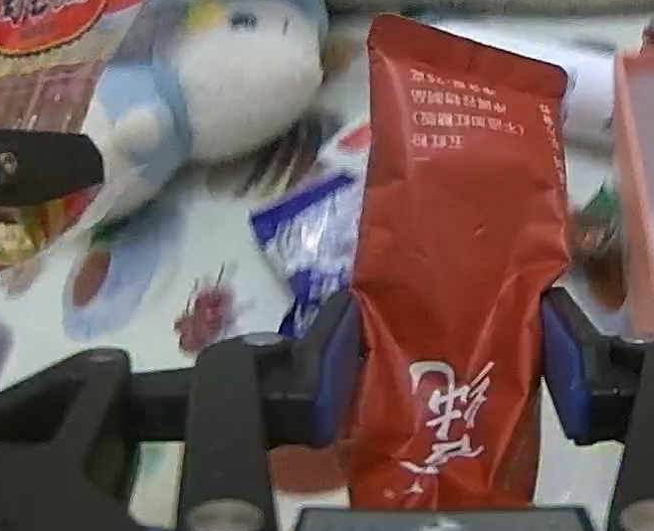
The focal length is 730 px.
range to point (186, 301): 0.47 meters
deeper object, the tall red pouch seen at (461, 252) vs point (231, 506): the tall red pouch seen at (461, 252)
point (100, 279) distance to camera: 0.50 meters
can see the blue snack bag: yep
